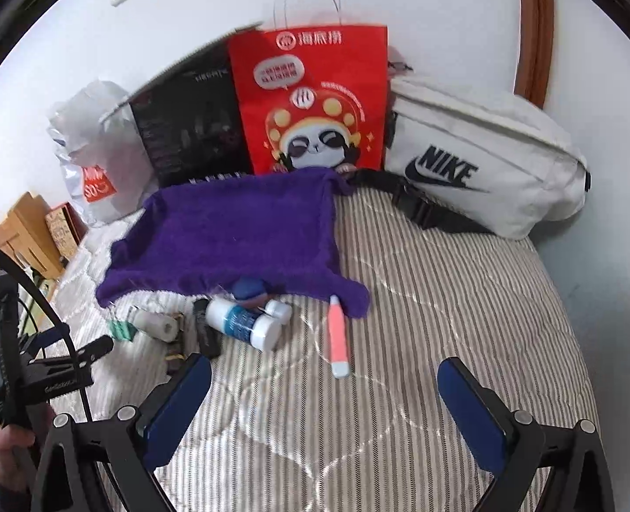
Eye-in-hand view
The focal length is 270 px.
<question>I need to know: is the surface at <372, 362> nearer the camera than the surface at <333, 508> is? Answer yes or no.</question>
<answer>No.</answer>
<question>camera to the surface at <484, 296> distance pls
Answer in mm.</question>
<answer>283 mm, roughly.</answer>
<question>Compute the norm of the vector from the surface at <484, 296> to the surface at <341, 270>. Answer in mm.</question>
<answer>That's roughly 185 mm.</answer>
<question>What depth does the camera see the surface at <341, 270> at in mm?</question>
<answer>Somewhere near 330 mm.</answer>
